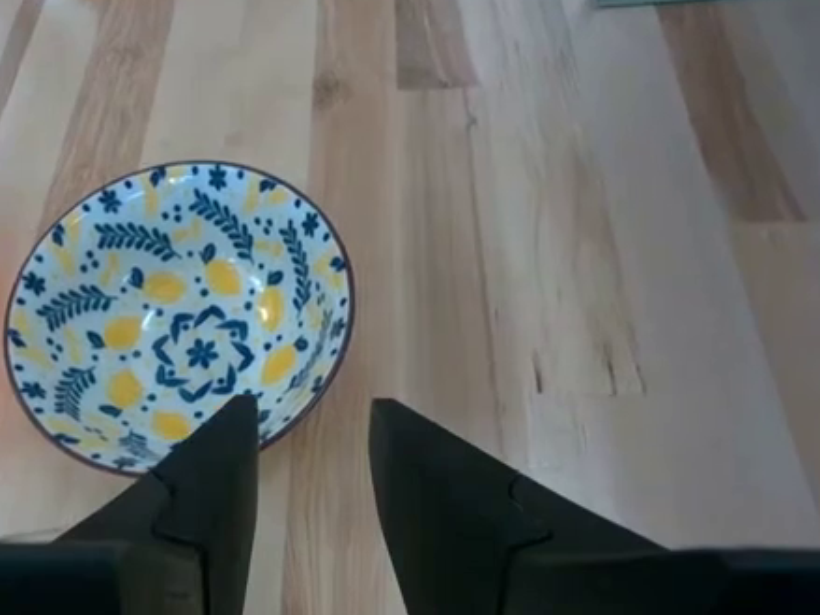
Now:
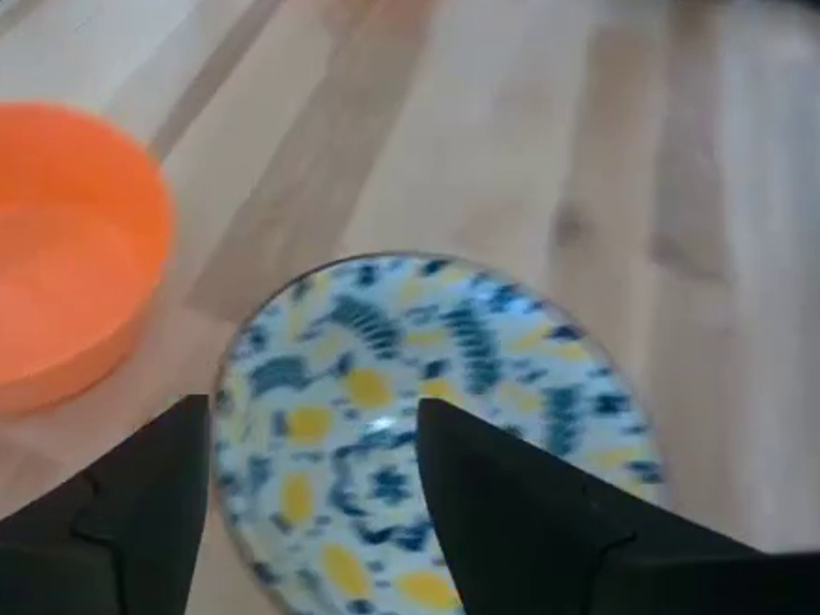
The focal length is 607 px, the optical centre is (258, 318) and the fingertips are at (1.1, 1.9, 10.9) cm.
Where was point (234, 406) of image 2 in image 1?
[28, 338]
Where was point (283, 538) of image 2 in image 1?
[114, 419]
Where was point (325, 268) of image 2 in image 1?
[73, 209]
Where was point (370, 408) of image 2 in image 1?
[173, 301]
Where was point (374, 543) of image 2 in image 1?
[195, 399]
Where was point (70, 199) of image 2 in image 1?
out of view
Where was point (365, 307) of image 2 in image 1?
[126, 226]
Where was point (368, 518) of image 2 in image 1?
[188, 383]
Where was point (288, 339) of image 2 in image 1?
[67, 274]
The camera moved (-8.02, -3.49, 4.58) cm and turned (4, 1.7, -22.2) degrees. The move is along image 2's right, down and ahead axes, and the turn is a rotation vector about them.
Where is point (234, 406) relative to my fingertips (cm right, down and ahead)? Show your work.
In image 1: (28, 338)
Lens distortion: small
With the camera's turn undone = (28, 338) rotated by (-4, -1.7, 22.2) degrees = (9, 287)
Parallax in x = 9 − 234 = -225 px
Pixels from centre = 9 − 258 = -249 px
Depth = (focal length × move right − pixels from centre × move ahead) ÷ parallax = (607 × (-8.02) − (-249) × 4.58) ÷ (-225) = (-4868.14 − (-1140.42)) ÷ (-225) = -3727.72 ÷ (-225) = 16.6 cm
Right of the camera = (x − centre x) × depth ÷ focal length = (234 − 258) × 16.6 ÷ 607 = -0.7 cm
Down from the camera = (y − centre y) × depth ÷ focal length = (406 − 318) × 16.6 ÷ 607 = 2.4 cm
From the fingertips = (right, down, depth) − fingertips = (-0.7, 2.4, 16.6) − (1.1, 1.9, 10.9) = (-1.8, 0.5, 5.7) cm
Is that point where the fingertips would close? no
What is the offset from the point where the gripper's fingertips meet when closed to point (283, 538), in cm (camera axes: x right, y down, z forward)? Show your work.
In image 1: (114, 419)
Lens distortion: small
With the camera's turn undone = (114, 419) rotated by (-4, -1.7, 22.2) degrees = (57, 396)
Parallax in x = 57 − 283 = -226 px
Pixels from centre = 57 − 258 = -201 px
Depth = (focal length × move right − pixels from centre × move ahead) ÷ parallax = (607 × (-8.02) − (-201) × 4.58) ÷ (-226) = (-4868.14 − (-920.58)) ÷ (-226) = -3947.56 ÷ (-226) = 17.5 cm
Right of the camera = (x − centre x) × depth ÷ focal length = (283 − 258) × 17.5 ÷ 607 = 0.7 cm
Down from the camera = (y − centre y) × depth ÷ focal length = (538 − 318) × 17.5 ÷ 607 = 6.3 cm
From the fingertips = (right, down, depth) − fingertips = (0.7, 6.3, 17.5) − (1.1, 1.9, 10.9) = (-0.4, 4.4, 6.6) cm
Is that point where the fingertips would close? no
